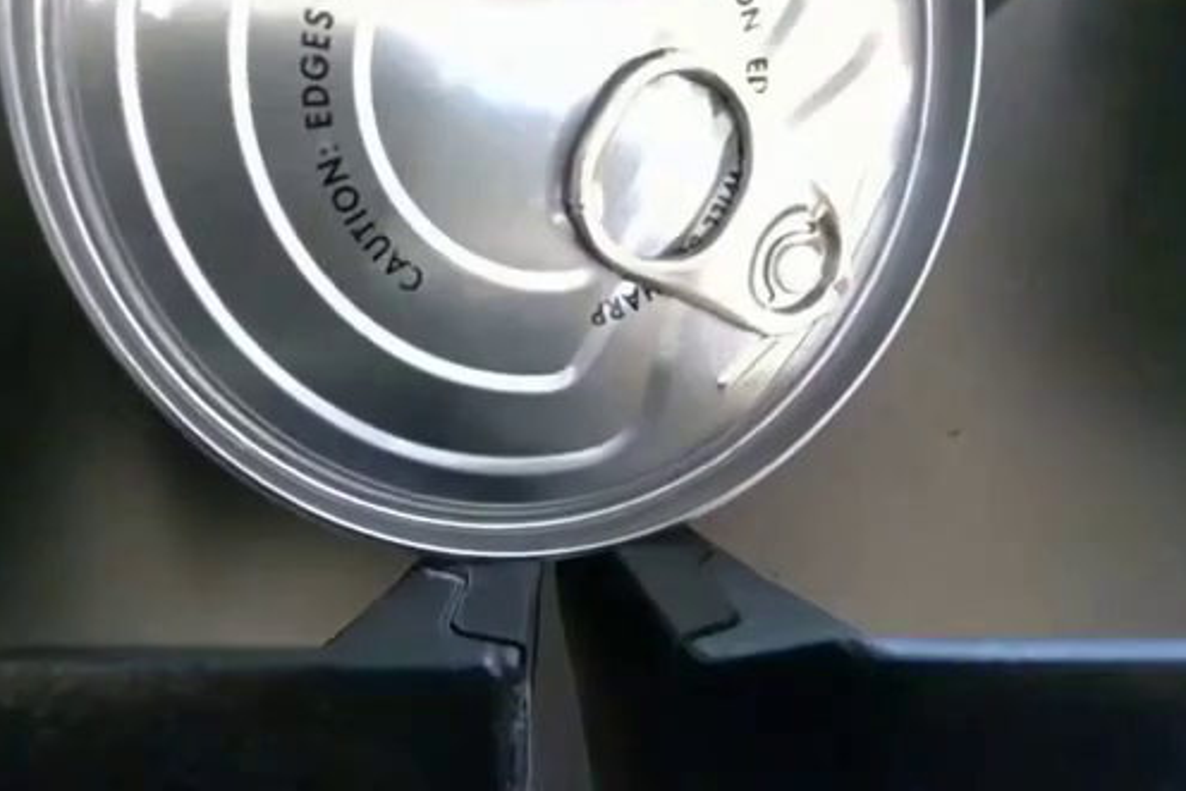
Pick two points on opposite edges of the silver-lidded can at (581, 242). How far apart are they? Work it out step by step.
Real size ≈ 9.8 cm
Edge pixels: (51, 242), (938, 242)
Apparent size = 938 - 51 = 887 px
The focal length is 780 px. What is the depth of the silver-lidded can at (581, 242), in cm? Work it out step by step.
Distance from the camera = focal length * real size / apparent size = 780 * 9.8 / 887 = 8.6 cm
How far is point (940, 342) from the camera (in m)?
0.119
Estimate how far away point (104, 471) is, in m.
0.085
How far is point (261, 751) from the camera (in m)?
0.035
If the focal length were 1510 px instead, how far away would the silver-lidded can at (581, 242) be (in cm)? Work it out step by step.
Distance from the camera = focal length * real size / apparent size = 1510 * 9.8 / 887 = 16.7 cm
